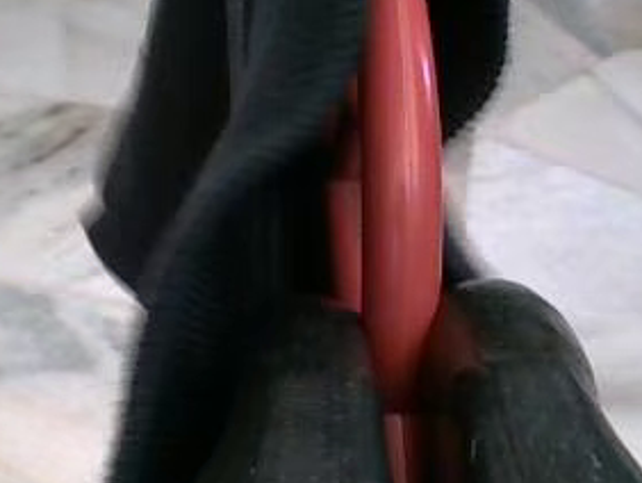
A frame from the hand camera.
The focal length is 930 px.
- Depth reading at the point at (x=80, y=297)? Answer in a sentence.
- In this image, the depth of the point at (x=80, y=297) is roughly 102.9 cm.
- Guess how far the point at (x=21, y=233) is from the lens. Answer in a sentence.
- The depth of the point at (x=21, y=233) is 108.4 cm.
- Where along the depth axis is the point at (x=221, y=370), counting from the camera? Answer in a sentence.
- The point at (x=221, y=370) has a depth from the camera of 8.2 cm.
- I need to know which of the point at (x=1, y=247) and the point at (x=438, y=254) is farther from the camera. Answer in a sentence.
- Comparing how far the point at (x=1, y=247) and the point at (x=438, y=254) are from the camera, the farther is the point at (x=1, y=247).
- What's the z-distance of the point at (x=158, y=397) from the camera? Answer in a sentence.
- Seen from the camera, the point at (x=158, y=397) lies at a depth of 8.0 cm.
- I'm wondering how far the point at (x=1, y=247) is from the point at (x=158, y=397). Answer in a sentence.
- Measured in 3D, the distance from the point at (x=158, y=397) to the point at (x=1, y=247) is 105.1 cm.
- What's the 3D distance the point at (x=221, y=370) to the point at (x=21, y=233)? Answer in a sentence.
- Measured in 3D, the distance from the point at (x=221, y=370) to the point at (x=21, y=233) is 105.9 cm.
